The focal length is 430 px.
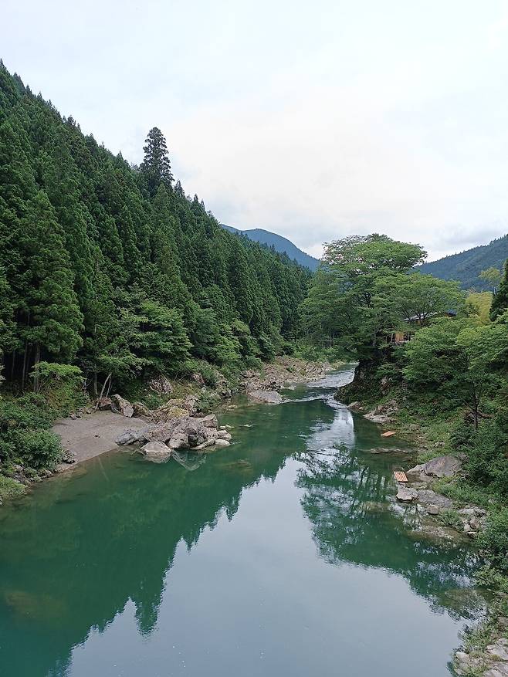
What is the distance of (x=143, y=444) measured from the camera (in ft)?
69.7

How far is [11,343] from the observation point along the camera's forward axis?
19109mm

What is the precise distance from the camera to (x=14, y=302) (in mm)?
19500

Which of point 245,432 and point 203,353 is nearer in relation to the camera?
point 245,432

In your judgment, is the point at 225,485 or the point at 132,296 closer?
the point at 225,485

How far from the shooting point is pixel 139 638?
8.58 m

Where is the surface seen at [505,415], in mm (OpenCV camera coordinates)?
(9280, 2851, 15969)

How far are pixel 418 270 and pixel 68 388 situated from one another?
987 inches

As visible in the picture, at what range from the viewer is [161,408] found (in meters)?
26.7

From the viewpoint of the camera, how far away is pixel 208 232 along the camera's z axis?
58.6 metres

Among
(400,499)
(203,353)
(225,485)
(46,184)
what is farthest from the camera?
(203,353)

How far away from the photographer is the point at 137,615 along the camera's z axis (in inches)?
368

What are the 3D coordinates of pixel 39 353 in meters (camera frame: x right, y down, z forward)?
(-10.83, 0.74, 21.86)

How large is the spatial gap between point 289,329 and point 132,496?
50085mm

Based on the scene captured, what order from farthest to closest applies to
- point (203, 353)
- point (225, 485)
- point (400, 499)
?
point (203, 353), point (225, 485), point (400, 499)

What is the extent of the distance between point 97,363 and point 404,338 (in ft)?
71.6

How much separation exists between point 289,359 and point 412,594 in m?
48.0

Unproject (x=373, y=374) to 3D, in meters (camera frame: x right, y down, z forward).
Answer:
(8.87, 2.70, 32.16)

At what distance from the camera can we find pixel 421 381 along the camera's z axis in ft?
86.7

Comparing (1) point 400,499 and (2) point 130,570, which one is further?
(1) point 400,499

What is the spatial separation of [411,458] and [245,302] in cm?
3338

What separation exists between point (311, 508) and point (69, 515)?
8070 millimetres

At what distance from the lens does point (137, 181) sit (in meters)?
52.4
